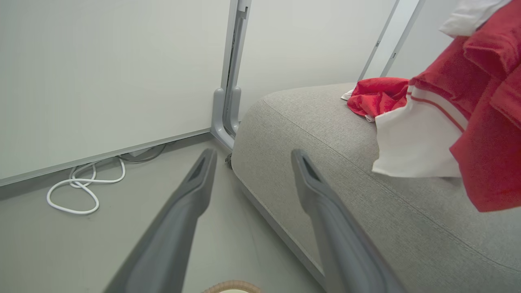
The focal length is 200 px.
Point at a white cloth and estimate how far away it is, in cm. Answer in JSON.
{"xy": [418, 132], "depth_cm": 25.7}
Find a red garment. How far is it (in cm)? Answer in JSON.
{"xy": [377, 98], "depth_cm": 39.4}
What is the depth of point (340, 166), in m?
0.33
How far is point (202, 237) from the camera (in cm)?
51.3
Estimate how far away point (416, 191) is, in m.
0.28
